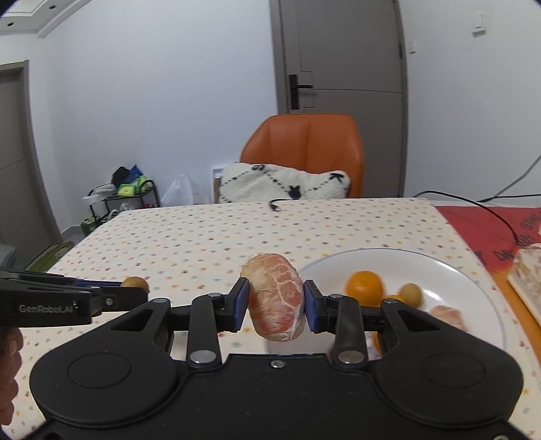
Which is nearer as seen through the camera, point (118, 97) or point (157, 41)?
point (157, 41)

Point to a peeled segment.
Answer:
(276, 296)

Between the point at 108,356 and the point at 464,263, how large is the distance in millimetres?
363

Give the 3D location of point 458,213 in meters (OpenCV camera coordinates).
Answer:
(0.348, -0.020, 0.397)

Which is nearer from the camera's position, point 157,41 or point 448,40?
point 448,40

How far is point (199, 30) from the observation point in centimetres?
128.2

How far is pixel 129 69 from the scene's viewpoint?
1402mm

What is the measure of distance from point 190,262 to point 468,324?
337mm

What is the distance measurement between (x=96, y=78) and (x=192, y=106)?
3.286 ft

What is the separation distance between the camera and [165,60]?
1.380 m

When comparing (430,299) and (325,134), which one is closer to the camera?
(430,299)

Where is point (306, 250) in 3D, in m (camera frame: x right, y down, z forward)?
(0.038, 0.037, 0.338)

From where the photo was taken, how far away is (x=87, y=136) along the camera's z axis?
1.643 m

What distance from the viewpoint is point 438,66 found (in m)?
0.914

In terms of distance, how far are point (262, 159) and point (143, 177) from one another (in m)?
1.216

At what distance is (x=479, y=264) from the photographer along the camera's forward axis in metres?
0.251

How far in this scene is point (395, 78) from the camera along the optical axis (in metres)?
1.328

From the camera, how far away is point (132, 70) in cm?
140.3
